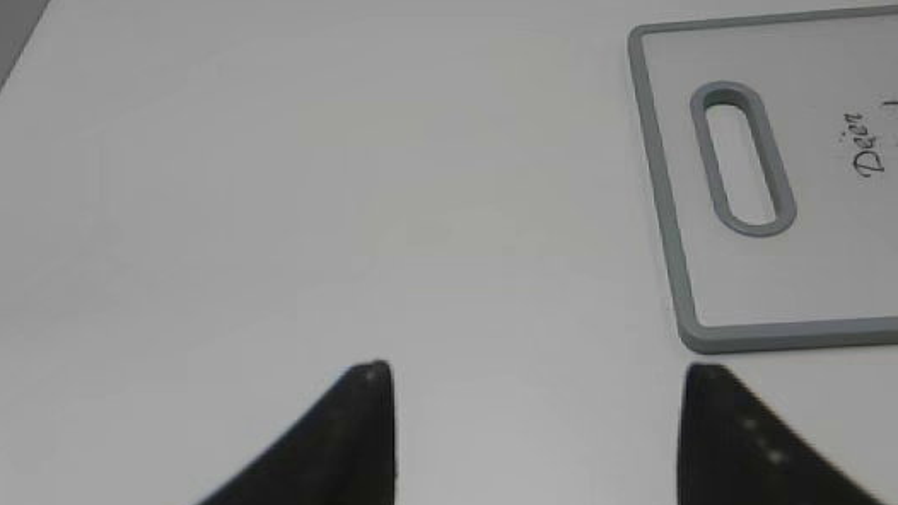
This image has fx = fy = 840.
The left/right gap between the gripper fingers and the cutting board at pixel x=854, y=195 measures 164 mm to the right.
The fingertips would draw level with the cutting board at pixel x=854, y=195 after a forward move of 298 mm.
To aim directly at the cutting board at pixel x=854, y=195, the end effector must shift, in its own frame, down.
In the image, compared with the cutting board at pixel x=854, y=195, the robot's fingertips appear lower.
